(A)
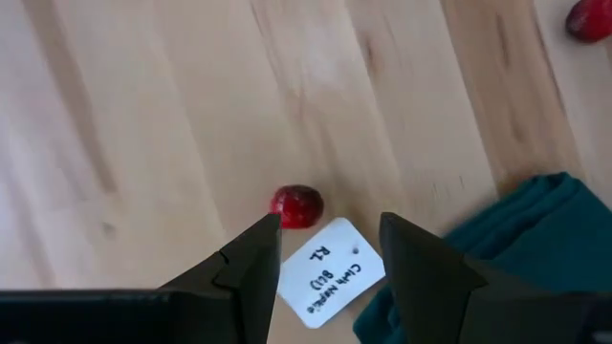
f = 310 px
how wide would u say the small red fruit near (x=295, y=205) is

0.024 m.

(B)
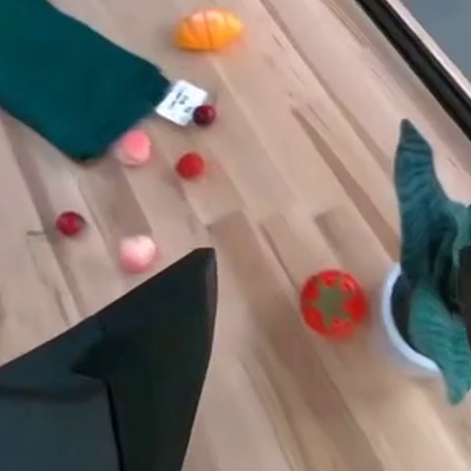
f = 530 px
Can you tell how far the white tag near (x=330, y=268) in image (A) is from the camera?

0.151 m.

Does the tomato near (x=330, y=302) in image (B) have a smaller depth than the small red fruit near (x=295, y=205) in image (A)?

No.

